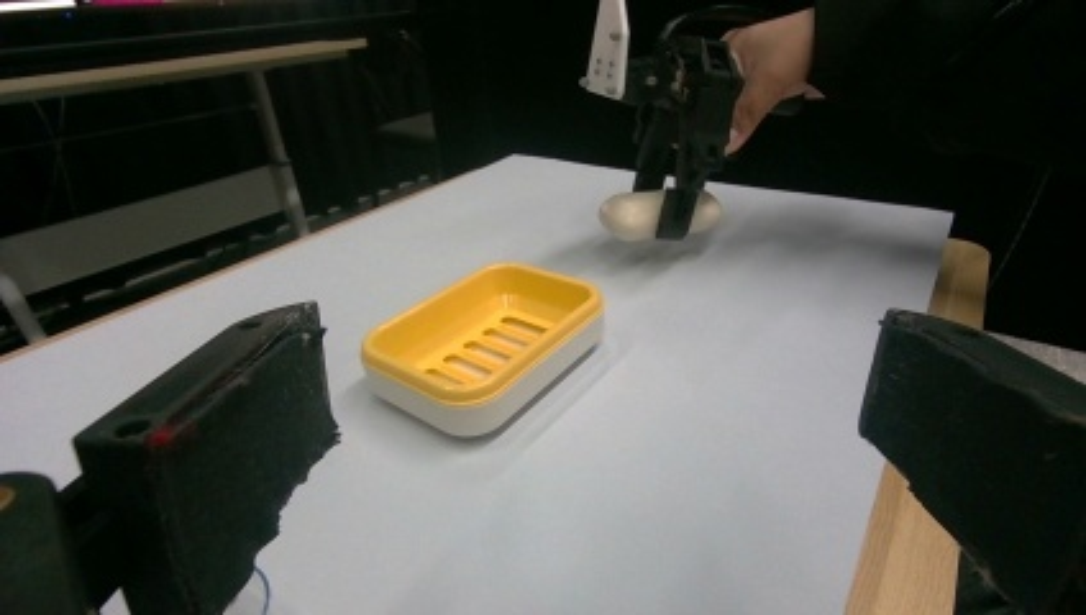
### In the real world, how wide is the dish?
about 5.3 in

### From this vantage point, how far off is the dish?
about 13.6 in

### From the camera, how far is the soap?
about 16.2 in

